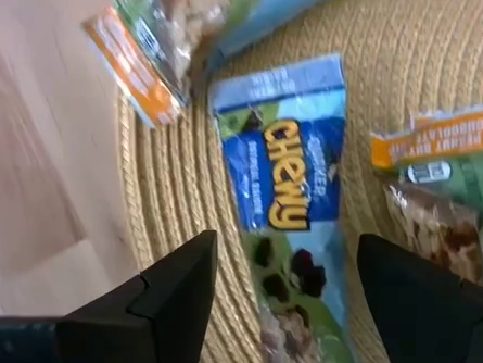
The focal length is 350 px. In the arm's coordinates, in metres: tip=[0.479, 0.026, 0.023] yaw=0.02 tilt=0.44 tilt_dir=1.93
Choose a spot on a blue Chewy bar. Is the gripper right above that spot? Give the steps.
Blue Chewy bar: at (277, 177)
Spot straight below the gripper: (295, 251)
Error right in the image ≈ -0.005 m
Error up in the image ≈ 0.021 m
Image right, in the arm's axes = (cos(yaw), sin(yaw)) = (cos(0.02), sin(0.02)) = (1.000, 0.020)
Image up, in the arm's axes = (-sin(yaw), cos(yaw)) = (-0.020, 1.000)
Move = error right × image right + error up × image up = -0.005 × (1.000, 0.020) + 0.021 × (-0.020, 1.000) = (-0.005, 0.021) m
Goal = tip + move = (0.479, 0.026) + (-0.005, 0.021) = (0.474, 0.047) m
Distance to move = √((-0.005)² + 0.021²) = 0.022 m
Lined up (within 0.02 m)? 0.022 ≥ 0.02, so no
